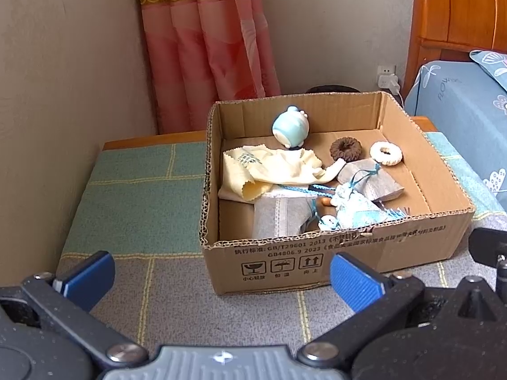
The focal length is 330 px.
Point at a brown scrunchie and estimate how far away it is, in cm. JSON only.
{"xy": [345, 148], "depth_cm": 43.5}
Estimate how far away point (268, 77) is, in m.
1.055
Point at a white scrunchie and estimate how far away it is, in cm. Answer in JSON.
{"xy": [386, 153], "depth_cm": 41.5}
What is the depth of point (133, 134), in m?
0.726
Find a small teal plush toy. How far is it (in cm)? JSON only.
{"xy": [290, 126], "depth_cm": 43.0}
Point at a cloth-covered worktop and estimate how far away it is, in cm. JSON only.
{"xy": [146, 198], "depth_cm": 42.3}
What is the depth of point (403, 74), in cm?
127.1
